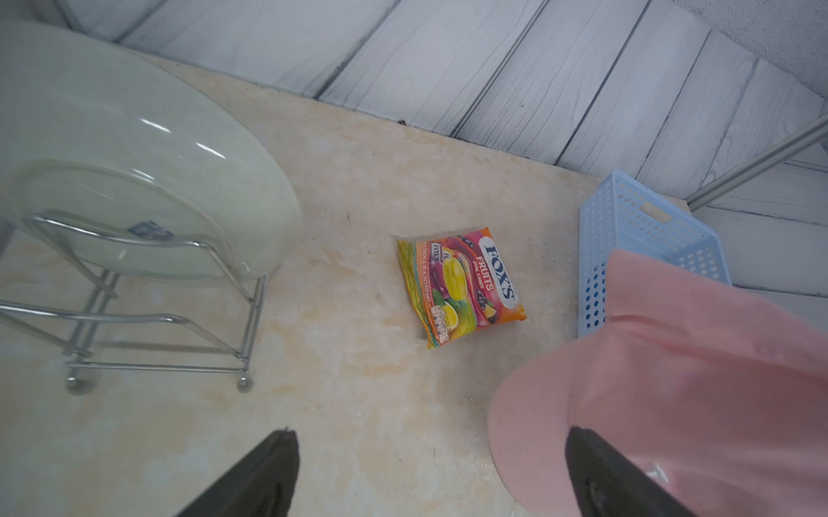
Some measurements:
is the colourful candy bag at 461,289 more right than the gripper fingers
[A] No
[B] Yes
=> [B] Yes
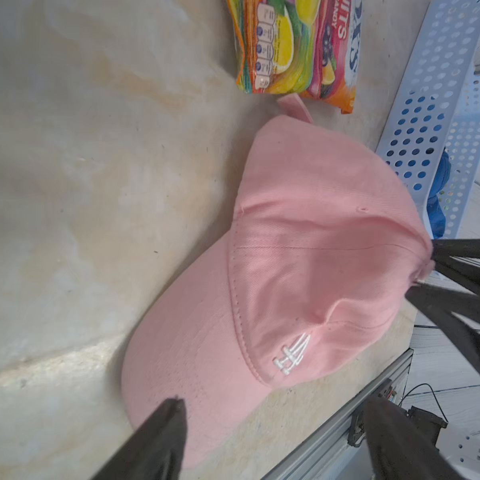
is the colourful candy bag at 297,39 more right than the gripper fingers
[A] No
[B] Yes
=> [B] Yes
